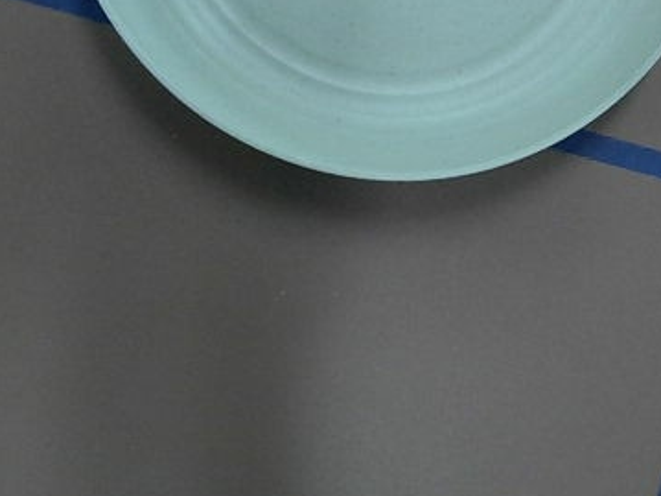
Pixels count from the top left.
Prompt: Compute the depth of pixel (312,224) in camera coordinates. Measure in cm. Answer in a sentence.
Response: The range from the camera to pixel (312,224) is 32.5 cm.

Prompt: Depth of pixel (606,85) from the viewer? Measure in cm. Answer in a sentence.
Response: Measured from the camera, pixel (606,85) is 28.9 cm away.

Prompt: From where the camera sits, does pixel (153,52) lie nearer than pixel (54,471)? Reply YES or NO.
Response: YES.

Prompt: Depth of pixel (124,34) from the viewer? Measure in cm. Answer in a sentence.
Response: The distance between the lens and pixel (124,34) is 28.6 cm.

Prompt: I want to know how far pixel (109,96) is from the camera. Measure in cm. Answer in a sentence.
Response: Pixel (109,96) has a depth from the camera of 32.1 cm.

